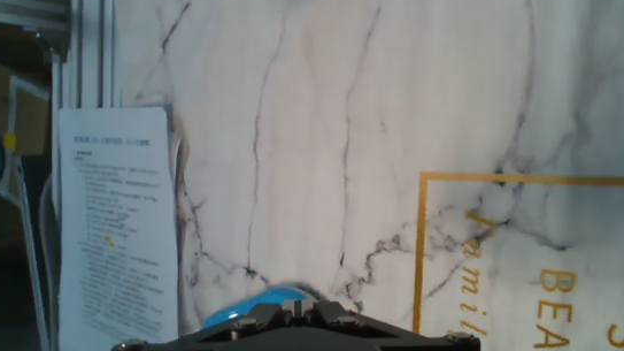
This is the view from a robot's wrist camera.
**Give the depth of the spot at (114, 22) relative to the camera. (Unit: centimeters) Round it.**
It's 52 cm away.

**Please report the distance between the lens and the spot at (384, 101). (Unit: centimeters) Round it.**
Approximately 35 cm.

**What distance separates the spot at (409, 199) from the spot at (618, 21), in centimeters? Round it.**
Estimated: 16 cm.

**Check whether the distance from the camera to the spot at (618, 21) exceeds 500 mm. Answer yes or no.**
No.

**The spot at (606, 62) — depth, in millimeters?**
Maybe 277 mm.

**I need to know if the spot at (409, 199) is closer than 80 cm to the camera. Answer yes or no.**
Yes.

